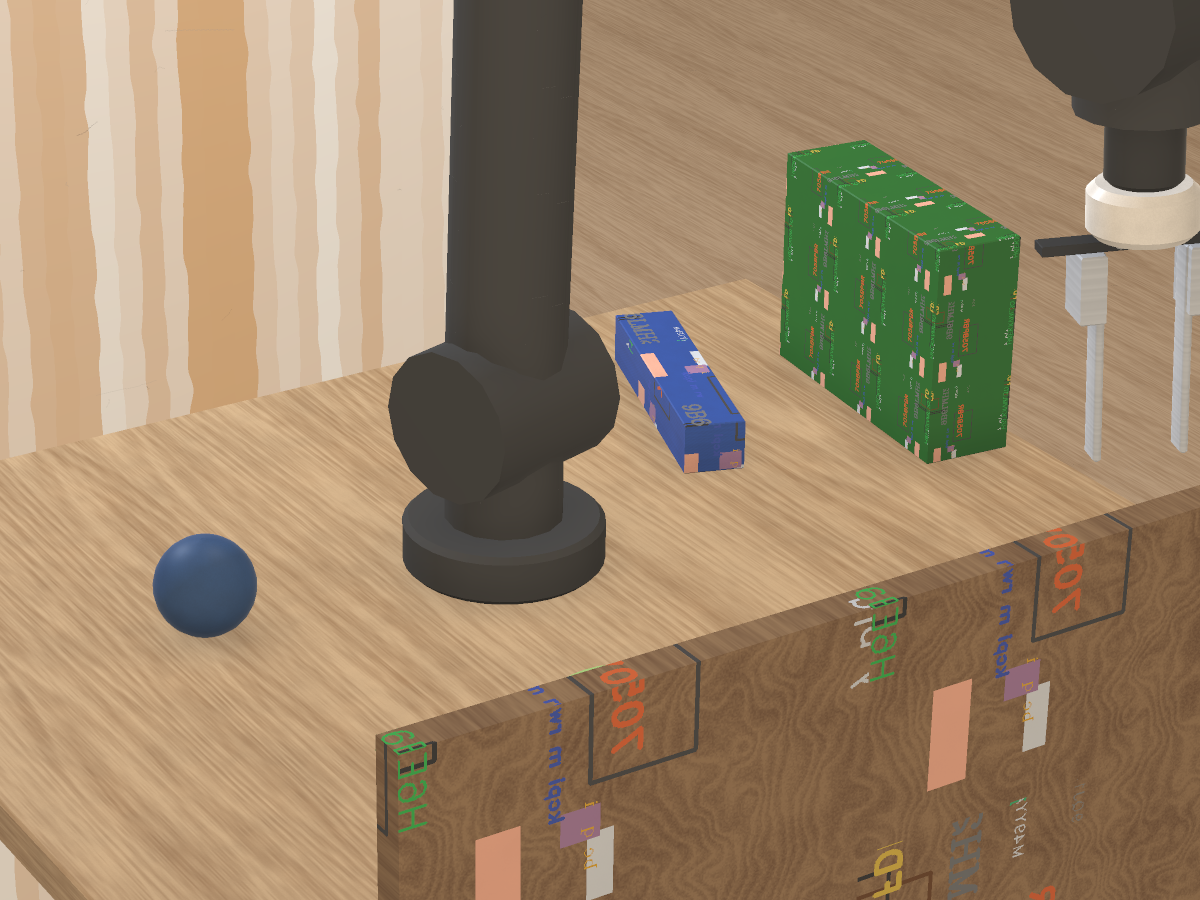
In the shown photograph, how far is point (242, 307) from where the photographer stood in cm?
293.4

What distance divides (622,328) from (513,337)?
0.388m

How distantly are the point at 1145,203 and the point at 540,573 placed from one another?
56.8cm

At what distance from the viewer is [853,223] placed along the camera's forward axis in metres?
2.518

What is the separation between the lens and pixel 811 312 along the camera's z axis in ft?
8.528

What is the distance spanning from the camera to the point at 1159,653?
181.7 cm

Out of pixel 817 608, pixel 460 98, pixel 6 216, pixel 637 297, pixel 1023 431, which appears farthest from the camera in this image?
pixel 637 297

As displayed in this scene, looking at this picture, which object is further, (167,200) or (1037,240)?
(167,200)

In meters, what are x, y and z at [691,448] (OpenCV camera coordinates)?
(0.065, -0.001, 2.461)

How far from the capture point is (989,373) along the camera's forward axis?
8.140 ft

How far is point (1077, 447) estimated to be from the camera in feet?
13.739

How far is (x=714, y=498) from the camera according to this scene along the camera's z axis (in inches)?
95.83

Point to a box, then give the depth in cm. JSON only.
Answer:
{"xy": [680, 392], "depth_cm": 250.3}

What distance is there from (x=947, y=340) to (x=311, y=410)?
471 millimetres

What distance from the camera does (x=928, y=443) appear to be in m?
2.481

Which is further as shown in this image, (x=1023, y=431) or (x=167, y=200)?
(x=1023, y=431)

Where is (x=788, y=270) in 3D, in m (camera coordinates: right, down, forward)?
(0.142, -0.135, 2.619)

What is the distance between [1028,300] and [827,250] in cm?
207.2
